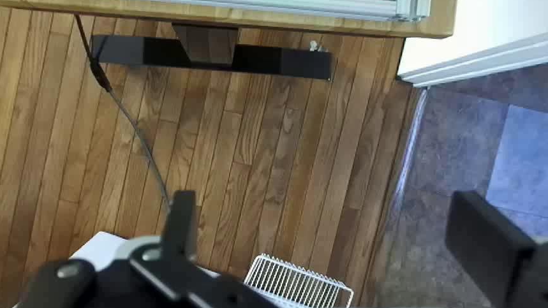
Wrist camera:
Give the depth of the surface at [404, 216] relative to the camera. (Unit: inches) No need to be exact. 52
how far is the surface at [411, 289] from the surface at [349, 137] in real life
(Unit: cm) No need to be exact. 46
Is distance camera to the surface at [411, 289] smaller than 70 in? yes
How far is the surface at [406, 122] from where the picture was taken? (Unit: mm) 1368
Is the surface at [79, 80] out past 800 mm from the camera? yes
